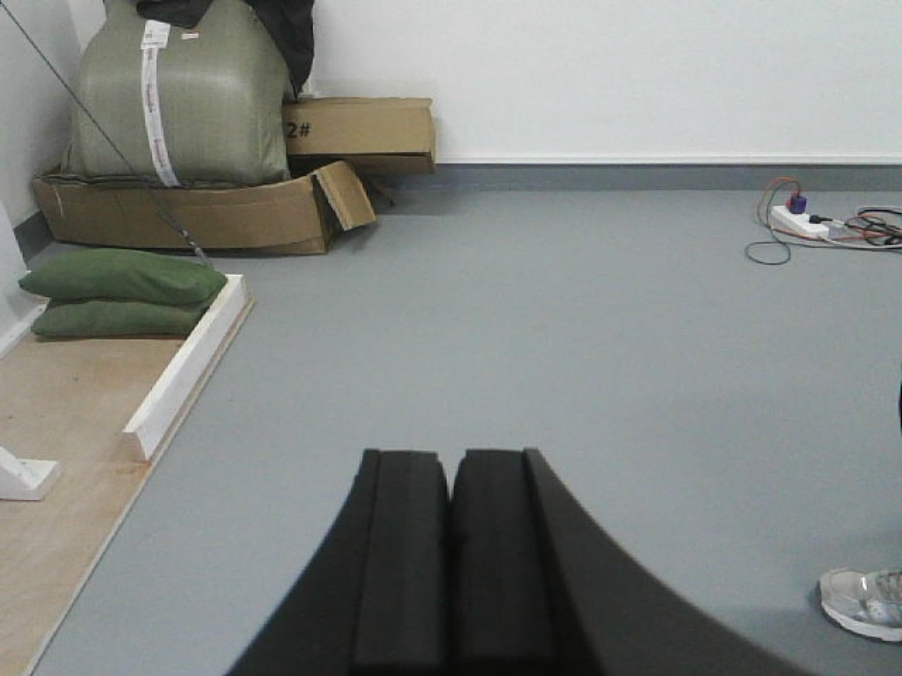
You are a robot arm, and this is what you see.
**Question:** Which is the more distant of the green sack seen at <89, 273> and the cardboard box seen at <381, 134>?
**Answer:** cardboard box

**Question:** What's the minimum gripper opening that fits around the green sack seen at <89, 273> (m)? Leave out the unit.
**Answer:** 0.13

